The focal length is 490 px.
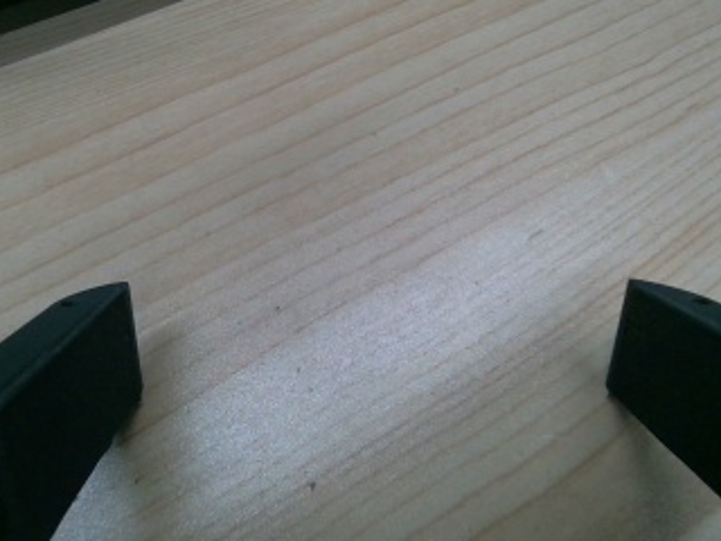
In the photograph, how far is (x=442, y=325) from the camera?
9.0 centimetres

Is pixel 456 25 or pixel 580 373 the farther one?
pixel 456 25

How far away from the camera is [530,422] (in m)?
0.083

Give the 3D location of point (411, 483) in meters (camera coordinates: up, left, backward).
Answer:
(-0.033, -0.008, -0.077)

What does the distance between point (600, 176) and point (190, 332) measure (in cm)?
9.0

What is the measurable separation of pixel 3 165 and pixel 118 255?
0.122ft

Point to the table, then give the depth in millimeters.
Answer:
(350, 170), 105 millimeters

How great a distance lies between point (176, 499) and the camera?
0.239 ft

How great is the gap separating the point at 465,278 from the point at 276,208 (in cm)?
4.0

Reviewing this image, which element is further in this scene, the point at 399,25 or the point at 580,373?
the point at 399,25

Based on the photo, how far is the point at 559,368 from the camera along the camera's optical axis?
0.088m

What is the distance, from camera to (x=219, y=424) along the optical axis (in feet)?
0.258

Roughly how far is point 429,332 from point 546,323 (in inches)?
0.85

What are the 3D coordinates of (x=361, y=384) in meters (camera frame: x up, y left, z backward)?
(-0.019, 0.000, -0.084)

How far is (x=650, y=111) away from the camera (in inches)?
4.66

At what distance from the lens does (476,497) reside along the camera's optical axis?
3.02 inches

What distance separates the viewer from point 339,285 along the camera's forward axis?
92 mm

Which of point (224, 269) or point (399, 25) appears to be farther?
point (399, 25)
